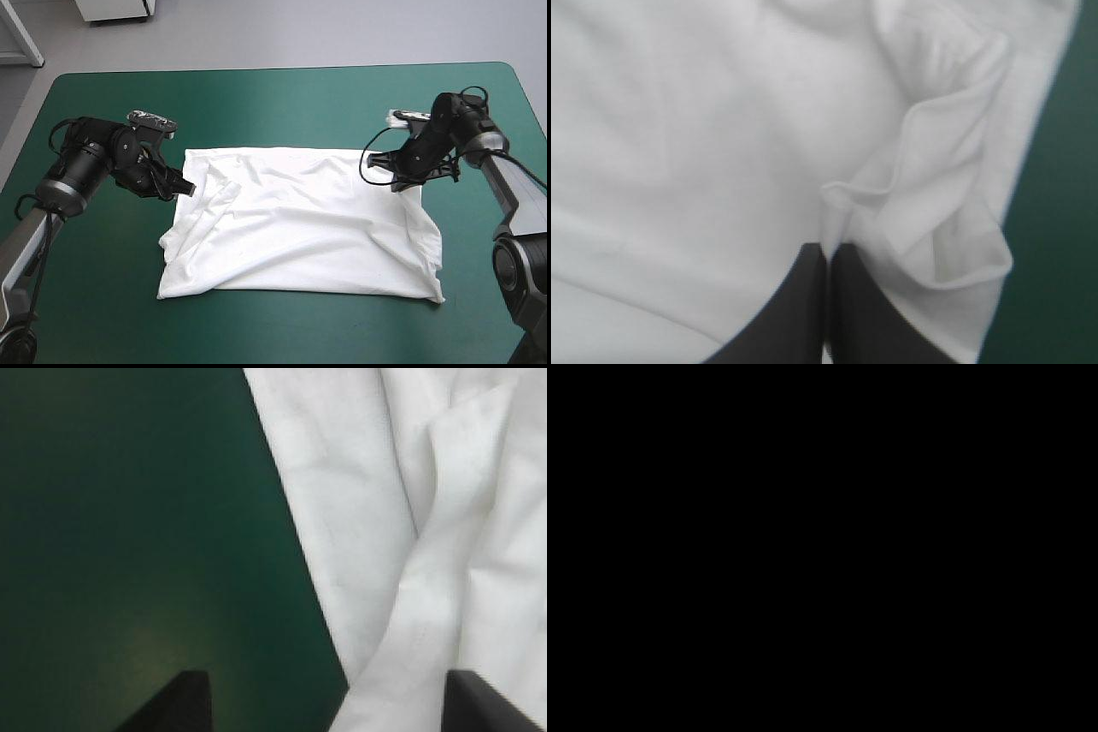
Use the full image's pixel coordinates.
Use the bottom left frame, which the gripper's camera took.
vertical TCP jog to the teal-green cover at (108, 490) in wrist frame ... Up by 0.6 in
fingertip advance needed to reach the teal-green cover at (108, 490) ... 5.7 in
lateral move to align with the teal-green cover at (108, 490) ... Left by 3.9 in
